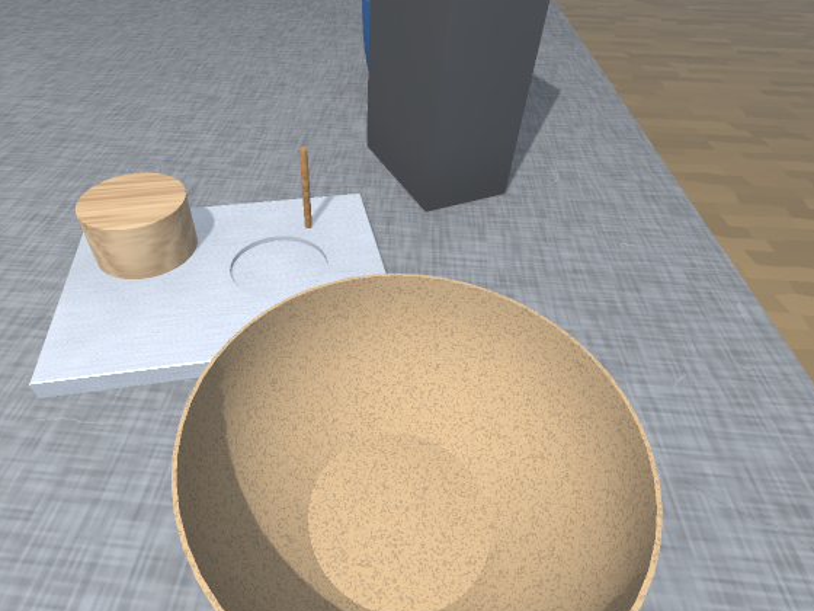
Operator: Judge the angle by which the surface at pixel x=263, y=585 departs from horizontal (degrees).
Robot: 51
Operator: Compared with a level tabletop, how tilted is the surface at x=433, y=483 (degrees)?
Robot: 0
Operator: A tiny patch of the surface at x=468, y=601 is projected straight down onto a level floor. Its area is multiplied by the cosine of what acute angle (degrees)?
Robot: 36
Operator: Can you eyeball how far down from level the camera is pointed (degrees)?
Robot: 44
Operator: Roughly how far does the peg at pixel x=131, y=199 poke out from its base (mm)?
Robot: 30
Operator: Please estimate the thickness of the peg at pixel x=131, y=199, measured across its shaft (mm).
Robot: 52
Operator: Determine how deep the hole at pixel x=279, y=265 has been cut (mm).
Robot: 3
